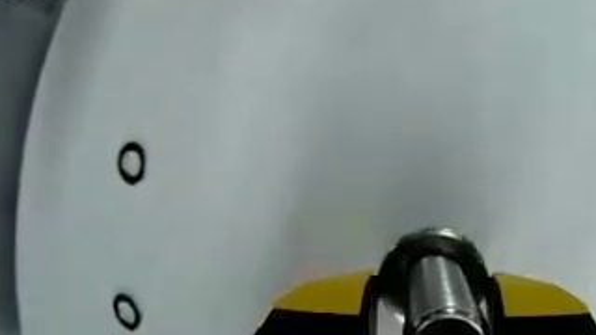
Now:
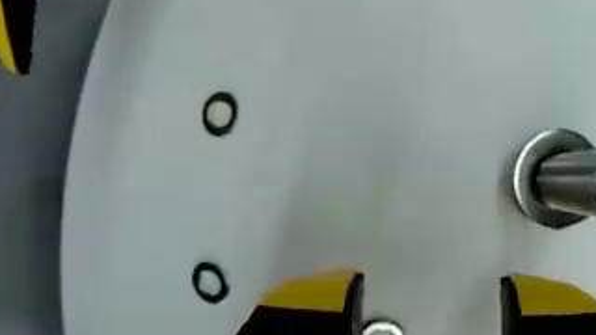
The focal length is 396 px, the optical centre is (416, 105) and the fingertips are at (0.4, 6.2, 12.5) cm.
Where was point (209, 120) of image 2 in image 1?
[123, 168]
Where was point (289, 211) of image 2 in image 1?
[194, 253]
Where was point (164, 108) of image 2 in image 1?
[87, 153]
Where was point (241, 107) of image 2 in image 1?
[149, 158]
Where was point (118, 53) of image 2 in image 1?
[60, 86]
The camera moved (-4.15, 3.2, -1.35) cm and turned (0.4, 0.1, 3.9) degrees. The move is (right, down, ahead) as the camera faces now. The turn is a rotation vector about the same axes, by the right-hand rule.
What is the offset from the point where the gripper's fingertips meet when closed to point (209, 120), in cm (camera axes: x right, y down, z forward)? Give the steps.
In image 1: (123, 168)
Lens distortion: too large to triangulate
Depth by eye ≈ 15.9 cm
Right of the camera ≈ -9.2 cm
Down from the camera ≈ 0.7 cm
Offset = (right, down, depth) - fingertips = (-9.2, 0.7, 15.9) - (0.4, 6.2, 12.5) = (-9.6, -5.5, 3.4) cm
Between the fingers? no
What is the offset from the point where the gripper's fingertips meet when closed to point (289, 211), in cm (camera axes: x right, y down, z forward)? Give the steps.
In image 1: (194, 253)
Lens distortion: too large to triangulate
Depth by eye ≈ 15.2 cm
Right of the camera ≈ -5.2 cm
Down from the camera ≈ 4.3 cm
Offset = (right, down, depth) - fingertips = (-5.2, 4.3, 15.2) - (0.4, 6.2, 12.5) = (-5.6, -1.9, 2.7) cm
Between the fingers? no
